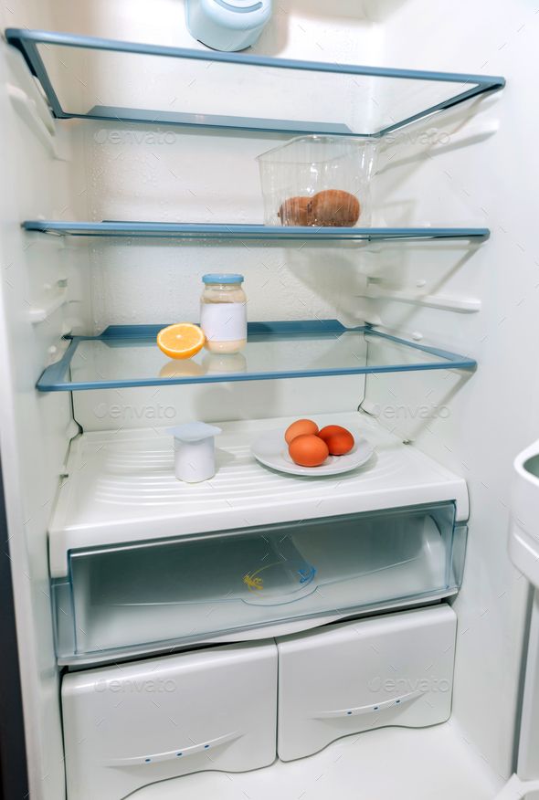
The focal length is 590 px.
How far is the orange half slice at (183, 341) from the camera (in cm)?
118.3
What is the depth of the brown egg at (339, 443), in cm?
130.2
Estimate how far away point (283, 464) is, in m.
1.296
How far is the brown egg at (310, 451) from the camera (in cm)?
123.1
